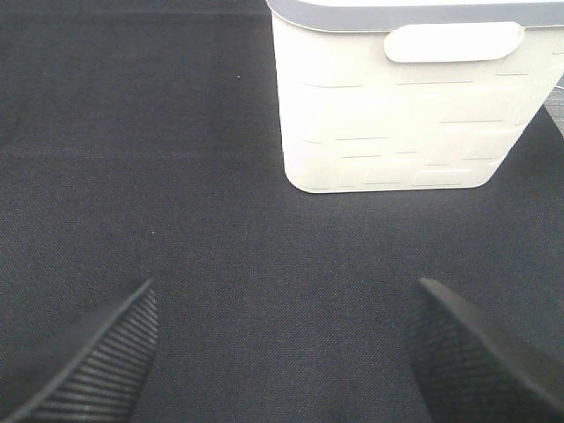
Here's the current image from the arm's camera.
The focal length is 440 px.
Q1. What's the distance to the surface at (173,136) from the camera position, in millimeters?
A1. 472 mm

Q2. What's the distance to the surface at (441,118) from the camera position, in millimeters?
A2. 340 mm

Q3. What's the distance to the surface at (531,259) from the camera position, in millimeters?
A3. 380 mm

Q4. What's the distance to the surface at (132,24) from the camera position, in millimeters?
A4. 601 mm

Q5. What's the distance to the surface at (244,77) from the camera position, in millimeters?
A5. 533 mm

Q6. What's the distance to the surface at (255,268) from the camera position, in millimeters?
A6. 376 mm

